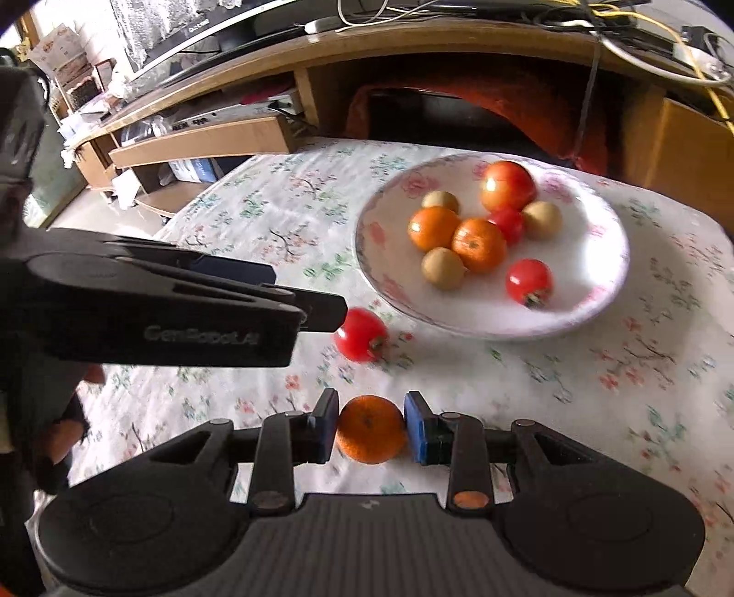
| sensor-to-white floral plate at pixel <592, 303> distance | 151 millimetres. |
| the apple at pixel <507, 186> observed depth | 205 millimetres. |
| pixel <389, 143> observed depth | 353 millimetres. |
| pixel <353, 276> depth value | 238 millimetres. |
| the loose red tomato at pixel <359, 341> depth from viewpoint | 180 millimetres. |
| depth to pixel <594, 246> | 186 millimetres. |
